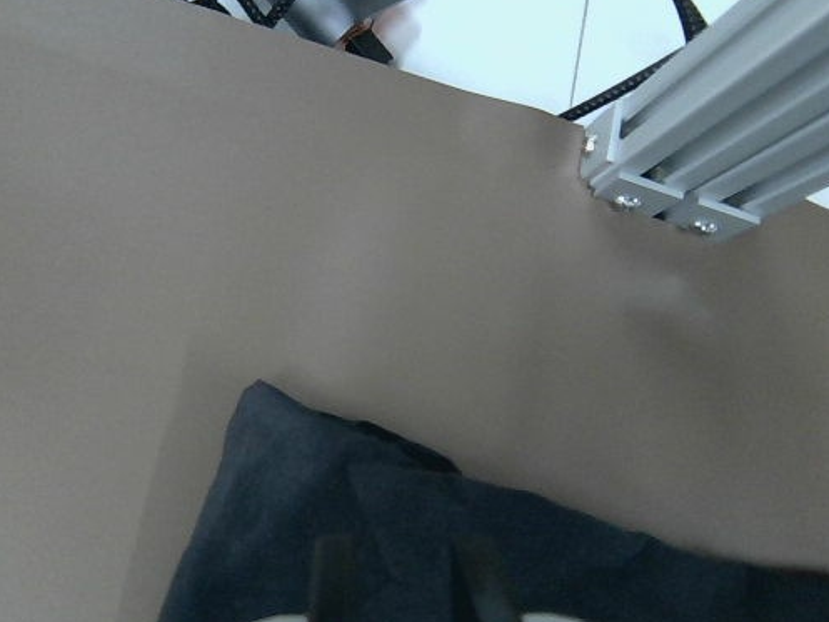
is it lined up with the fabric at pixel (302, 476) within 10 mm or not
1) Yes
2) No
2)
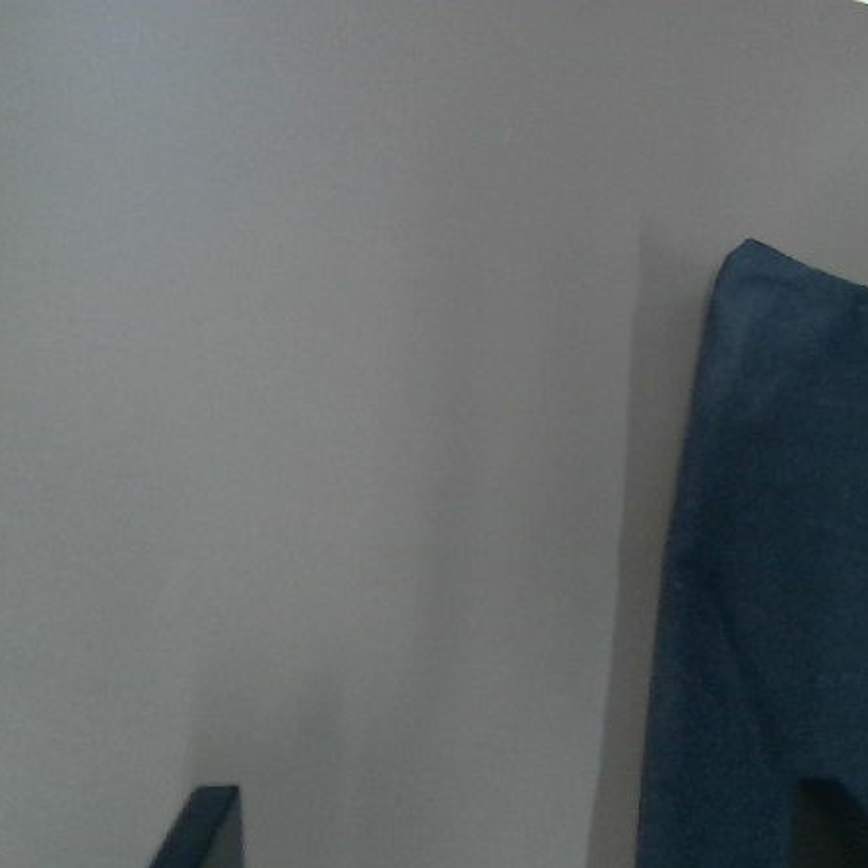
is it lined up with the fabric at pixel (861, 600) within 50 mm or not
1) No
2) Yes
1)
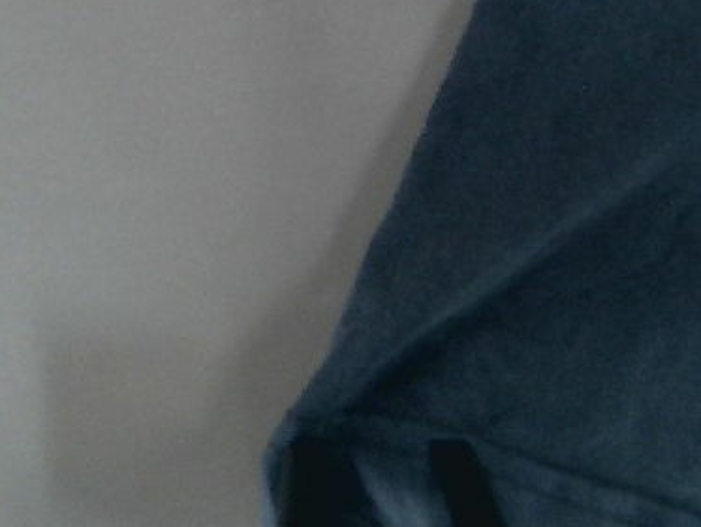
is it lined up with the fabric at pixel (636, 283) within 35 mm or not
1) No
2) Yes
1)
